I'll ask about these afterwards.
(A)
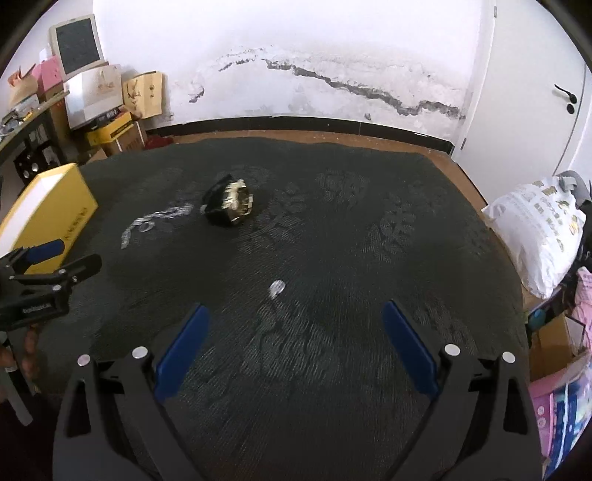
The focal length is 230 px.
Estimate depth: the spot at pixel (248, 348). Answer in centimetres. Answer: 19.1 cm
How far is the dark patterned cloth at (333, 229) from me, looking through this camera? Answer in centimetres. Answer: 28.7 cm
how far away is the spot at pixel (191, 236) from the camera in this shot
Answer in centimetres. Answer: 27.3 cm
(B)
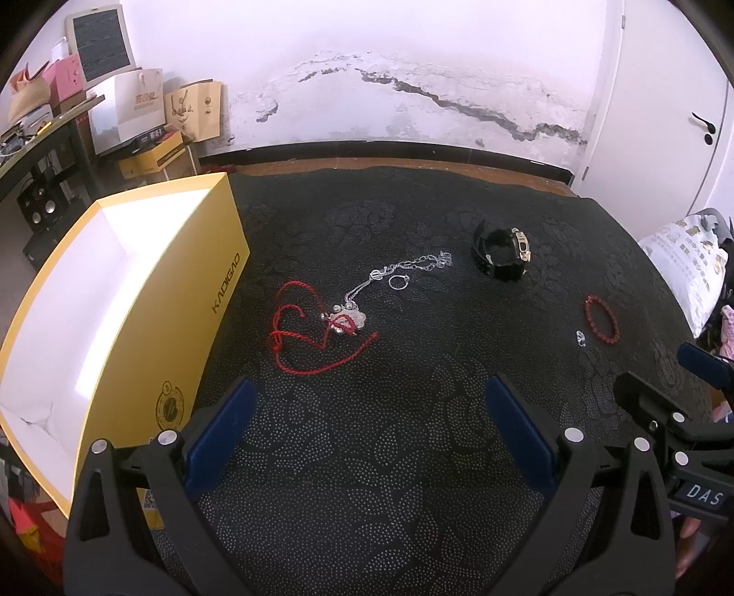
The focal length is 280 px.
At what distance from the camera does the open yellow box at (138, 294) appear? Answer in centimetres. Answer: 13.3 cm
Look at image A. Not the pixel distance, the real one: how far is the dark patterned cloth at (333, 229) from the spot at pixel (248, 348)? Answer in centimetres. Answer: 17.5 cm
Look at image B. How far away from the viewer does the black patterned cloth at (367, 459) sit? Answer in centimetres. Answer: 18.1 cm
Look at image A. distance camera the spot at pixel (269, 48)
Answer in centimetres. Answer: 103.6 cm
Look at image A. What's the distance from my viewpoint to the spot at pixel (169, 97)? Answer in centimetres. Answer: 123.8 cm
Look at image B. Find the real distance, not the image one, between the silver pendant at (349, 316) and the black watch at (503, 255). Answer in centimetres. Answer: 19.3 cm
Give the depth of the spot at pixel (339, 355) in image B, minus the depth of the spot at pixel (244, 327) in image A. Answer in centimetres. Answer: 3.2 cm
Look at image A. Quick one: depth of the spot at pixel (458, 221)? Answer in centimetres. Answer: 31.0 cm
